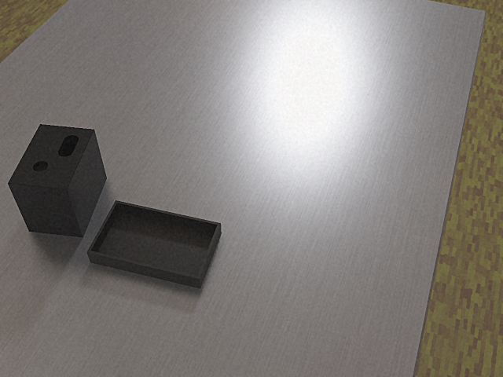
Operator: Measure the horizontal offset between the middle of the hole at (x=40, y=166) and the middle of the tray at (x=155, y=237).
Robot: 9.7 cm
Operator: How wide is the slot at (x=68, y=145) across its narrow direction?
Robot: 1.2 cm
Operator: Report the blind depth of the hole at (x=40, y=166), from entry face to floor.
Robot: 0.4 cm
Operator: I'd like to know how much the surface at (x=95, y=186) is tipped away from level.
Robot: 90°
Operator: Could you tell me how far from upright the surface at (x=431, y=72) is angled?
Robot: 90°
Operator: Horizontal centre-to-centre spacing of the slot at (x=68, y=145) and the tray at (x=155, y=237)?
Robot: 9.4 cm
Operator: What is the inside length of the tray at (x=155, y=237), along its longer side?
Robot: 9.1 cm
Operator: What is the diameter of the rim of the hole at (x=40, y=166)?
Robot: 1.2 cm
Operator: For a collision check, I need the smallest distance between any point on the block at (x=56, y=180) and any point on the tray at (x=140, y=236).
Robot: 1.7 cm
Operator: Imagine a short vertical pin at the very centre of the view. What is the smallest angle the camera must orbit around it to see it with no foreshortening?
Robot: 48°
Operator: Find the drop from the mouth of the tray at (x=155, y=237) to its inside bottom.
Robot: 1.2 cm
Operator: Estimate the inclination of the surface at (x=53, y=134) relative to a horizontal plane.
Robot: 0°
